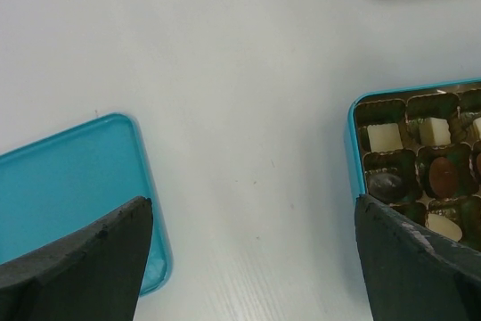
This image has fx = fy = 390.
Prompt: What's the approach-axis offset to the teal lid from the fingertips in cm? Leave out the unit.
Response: 15.0

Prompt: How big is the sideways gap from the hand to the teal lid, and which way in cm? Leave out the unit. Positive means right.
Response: -20.7

